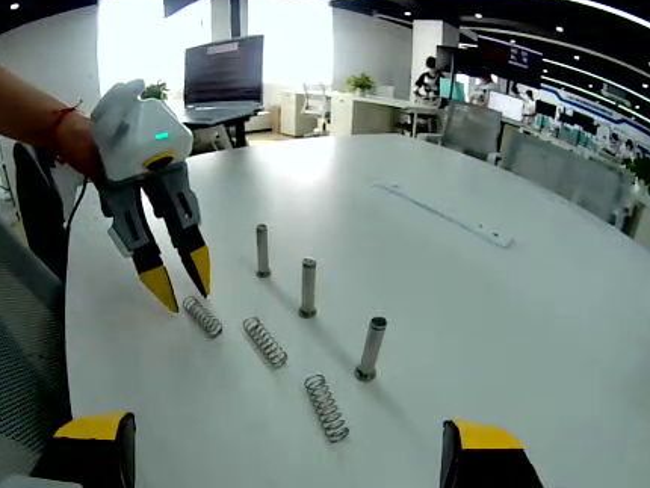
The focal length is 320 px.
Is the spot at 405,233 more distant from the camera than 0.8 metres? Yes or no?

no

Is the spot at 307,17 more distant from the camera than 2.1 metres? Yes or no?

yes

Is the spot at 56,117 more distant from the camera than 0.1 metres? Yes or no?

yes

